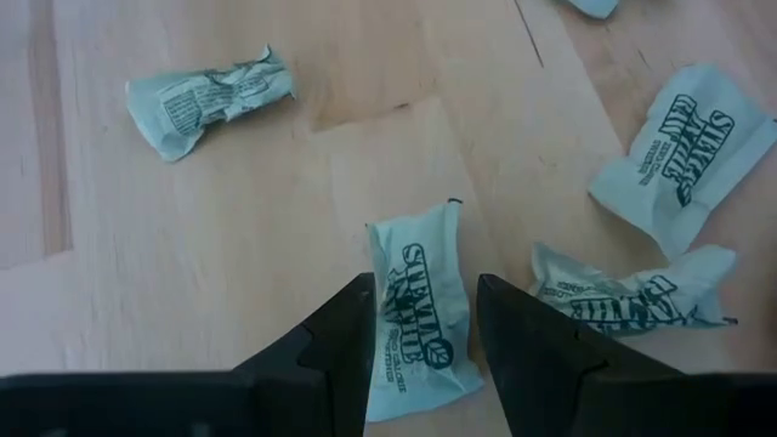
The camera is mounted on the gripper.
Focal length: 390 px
<question>How far does the green-and-white Stevia packet sit from the gripper fingertips (mm)?</question>
<answer>10 millimeters</answer>
